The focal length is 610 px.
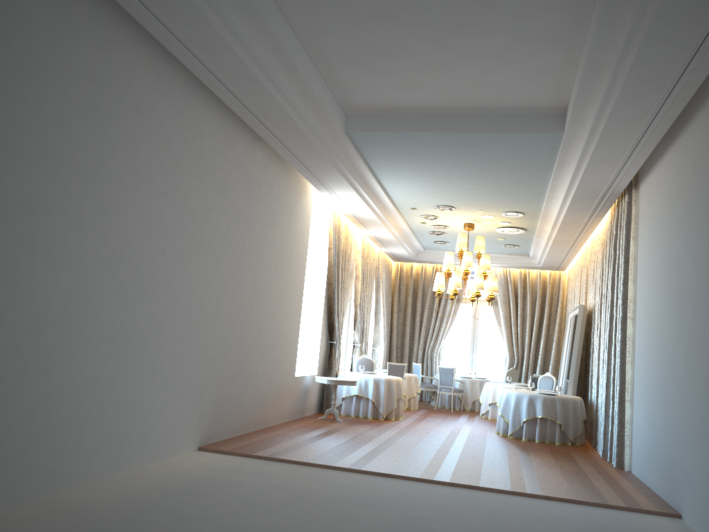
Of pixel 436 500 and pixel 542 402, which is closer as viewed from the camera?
pixel 436 500

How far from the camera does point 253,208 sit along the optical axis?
8712 mm

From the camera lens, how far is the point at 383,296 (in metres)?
17.0

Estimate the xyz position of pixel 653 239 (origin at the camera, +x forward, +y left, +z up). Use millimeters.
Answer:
(8055, -3929, 350)

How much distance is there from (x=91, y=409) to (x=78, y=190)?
76.5 inches

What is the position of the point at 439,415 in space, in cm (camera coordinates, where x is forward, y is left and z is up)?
(1405, -194, -343)

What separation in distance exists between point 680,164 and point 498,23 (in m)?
2.84

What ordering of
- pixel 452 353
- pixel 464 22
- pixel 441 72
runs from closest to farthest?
pixel 464 22 < pixel 441 72 < pixel 452 353

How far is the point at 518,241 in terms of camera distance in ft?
49.7

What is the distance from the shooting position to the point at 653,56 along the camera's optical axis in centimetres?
525

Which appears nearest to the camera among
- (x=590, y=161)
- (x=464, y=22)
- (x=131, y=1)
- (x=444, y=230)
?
(x=131, y=1)

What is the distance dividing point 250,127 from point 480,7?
3842mm

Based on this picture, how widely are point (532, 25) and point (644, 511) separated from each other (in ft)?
16.4

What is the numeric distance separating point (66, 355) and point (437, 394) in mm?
12551

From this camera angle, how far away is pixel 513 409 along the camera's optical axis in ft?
37.0

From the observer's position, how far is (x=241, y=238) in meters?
8.38

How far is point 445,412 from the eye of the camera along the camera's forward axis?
15.1m

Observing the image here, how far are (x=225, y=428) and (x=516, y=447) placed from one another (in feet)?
15.6

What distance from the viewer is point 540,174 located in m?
9.67

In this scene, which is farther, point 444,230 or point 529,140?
point 444,230

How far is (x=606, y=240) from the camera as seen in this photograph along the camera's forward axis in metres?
11.2

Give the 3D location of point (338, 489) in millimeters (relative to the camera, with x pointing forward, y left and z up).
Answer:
(6126, 162, -2228)

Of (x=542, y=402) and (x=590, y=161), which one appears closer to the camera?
(x=590, y=161)
